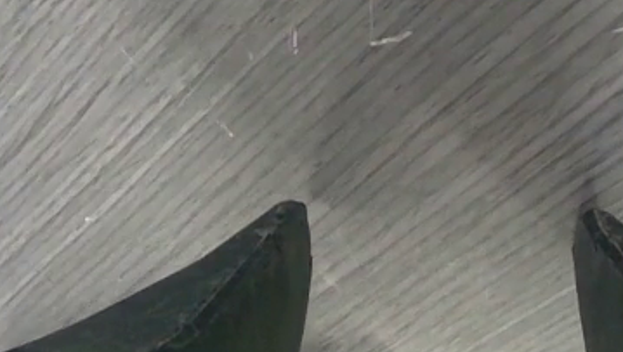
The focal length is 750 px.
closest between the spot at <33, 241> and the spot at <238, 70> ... The spot at <238, 70>
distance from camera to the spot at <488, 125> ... 5.6 inches
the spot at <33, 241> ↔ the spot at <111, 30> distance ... 2.3 inches
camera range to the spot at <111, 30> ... 6.2 inches
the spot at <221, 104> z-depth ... 6.2 inches
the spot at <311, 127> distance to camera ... 6.0 inches
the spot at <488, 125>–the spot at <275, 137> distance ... 1.7 inches
